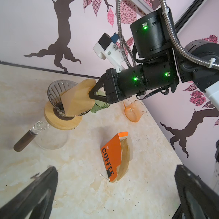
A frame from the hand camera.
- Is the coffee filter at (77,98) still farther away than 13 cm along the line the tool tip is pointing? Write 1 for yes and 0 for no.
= 1
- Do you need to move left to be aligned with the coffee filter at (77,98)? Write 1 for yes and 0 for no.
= 1
